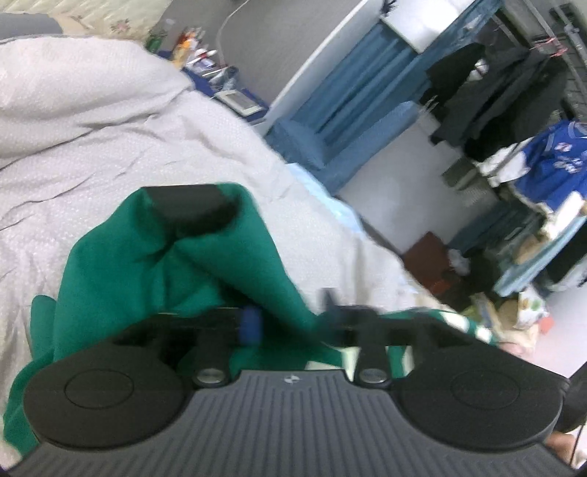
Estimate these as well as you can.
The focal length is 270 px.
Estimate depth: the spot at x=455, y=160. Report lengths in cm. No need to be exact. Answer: About 188 cm.
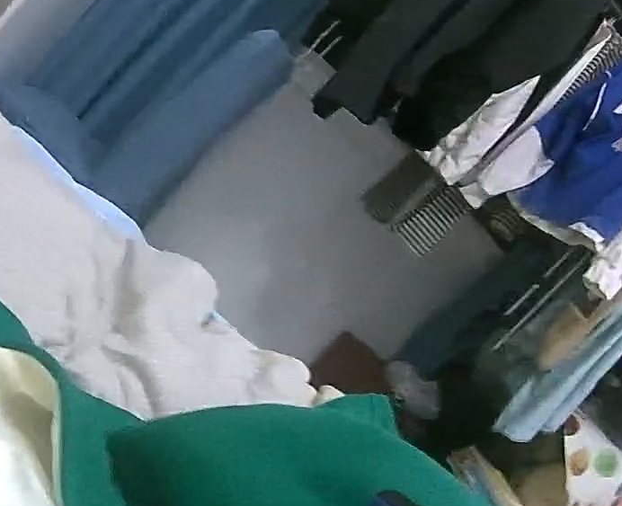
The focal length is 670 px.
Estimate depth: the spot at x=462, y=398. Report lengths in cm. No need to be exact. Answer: About 229 cm.
